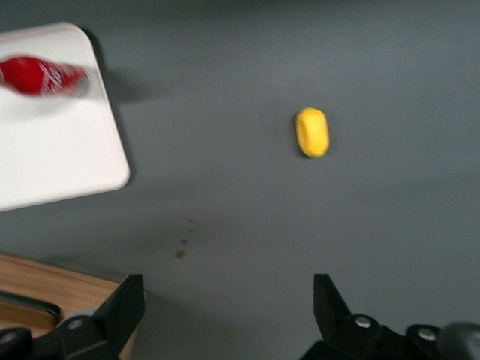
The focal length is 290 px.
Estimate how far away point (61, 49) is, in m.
0.45
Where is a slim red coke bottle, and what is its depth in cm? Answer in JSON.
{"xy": [28, 75], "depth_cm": 33.9}
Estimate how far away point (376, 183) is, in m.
0.53
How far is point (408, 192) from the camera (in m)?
0.54
